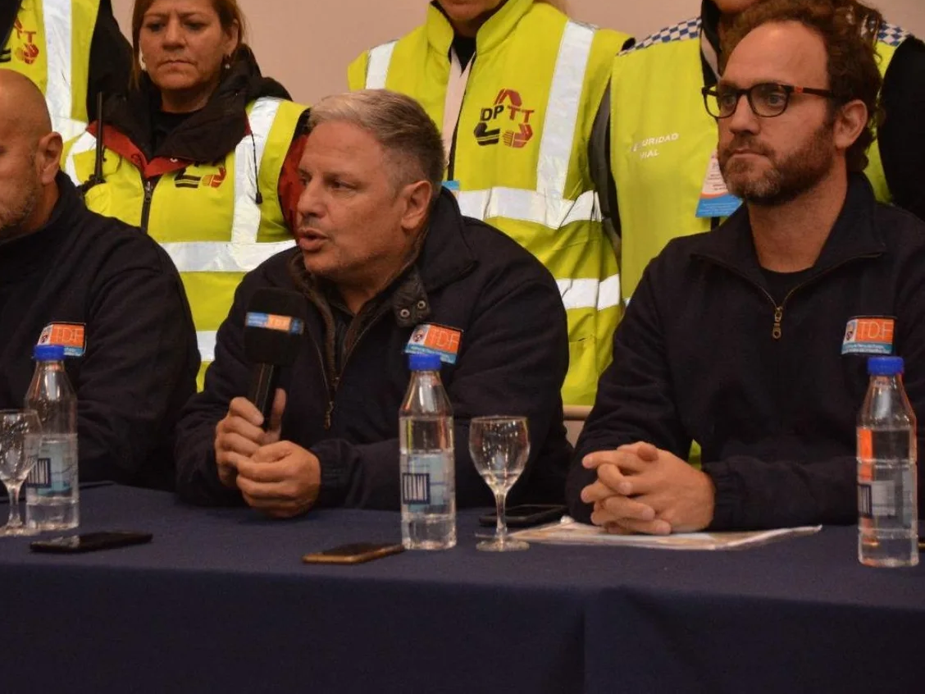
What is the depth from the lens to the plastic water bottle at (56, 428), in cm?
497.5
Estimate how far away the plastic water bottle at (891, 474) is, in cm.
394.6
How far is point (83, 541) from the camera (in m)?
4.372
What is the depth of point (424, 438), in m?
4.430
